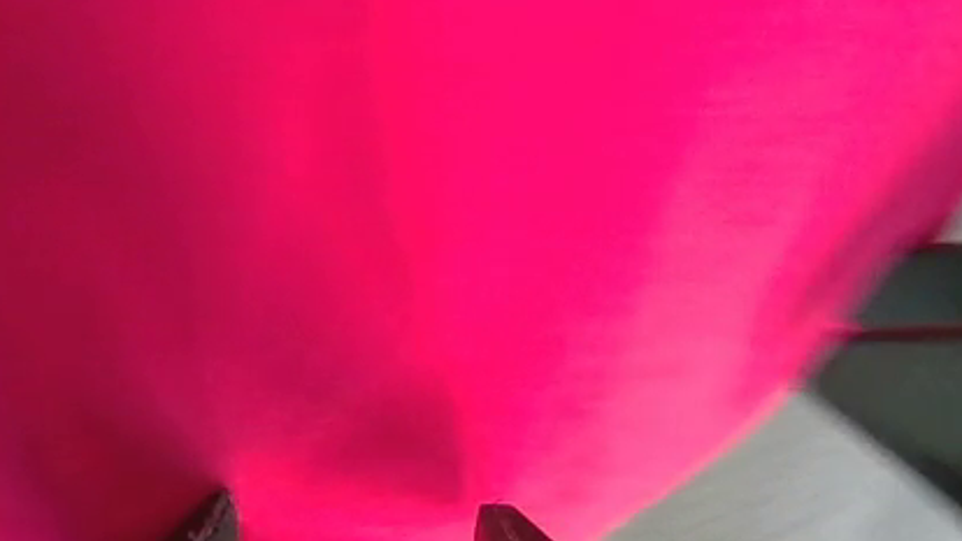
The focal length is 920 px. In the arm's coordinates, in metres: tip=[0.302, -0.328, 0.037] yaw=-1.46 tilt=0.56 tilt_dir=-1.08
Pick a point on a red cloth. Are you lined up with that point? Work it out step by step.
Red cloth: pixel (382, 186)
Going straight down, the gripper lands at: (328, 472)
Error right in the picture ≈ 0.011 m
Error up in the picture ≈ 0.049 m
Picture right, in the arm's axes = (cos(yaw), sin(yaw)) = (cos(-1.46), sin(-1.46)) = (0.111, -0.994)
Picture up, in the arm's axes = (-sin(yaw), cos(yaw)) = (0.994, 0.111)
Move = error right × picture right + error up × picture up = 0.011 × (0.111, -0.994) + 0.049 × (0.994, 0.111) = (0.050, -0.005) m
Target = tip + move = (0.302, -0.328) + (0.050, -0.005) = (0.352, -0.333) m
Length of the move = √(0.050² + (-0.005)²) = 0.050 m
Lined up (within 0.02 m)? 0.050 ≥ 0.02, so no
